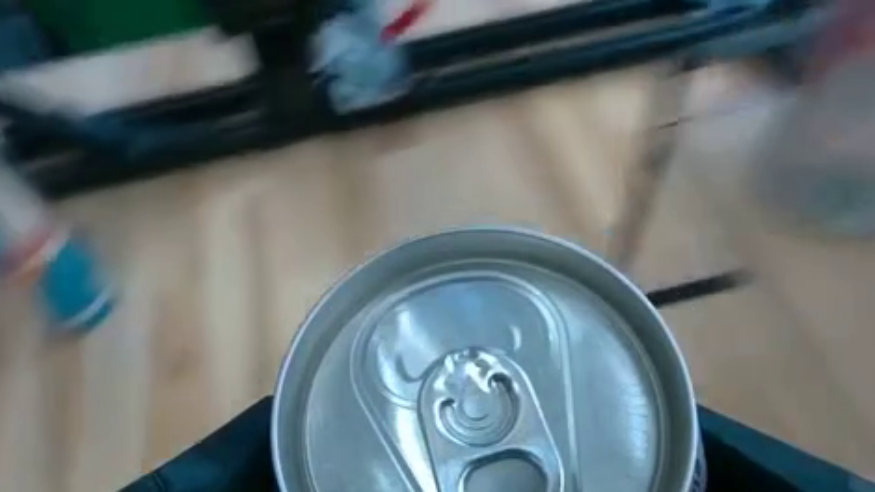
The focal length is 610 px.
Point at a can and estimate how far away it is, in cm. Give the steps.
Pixel: (486, 444)
Endpoints: (272, 446), (699, 446)
Apparent size = 699 - 272 = 427 px
Real size ≈ 5.6 cm
Depth = focal length * real size / apparent size = 610 * 5.6 / 427 = 8.0 cm
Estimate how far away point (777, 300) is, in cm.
37.0
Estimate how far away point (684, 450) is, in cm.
7.8
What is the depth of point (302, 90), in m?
0.45
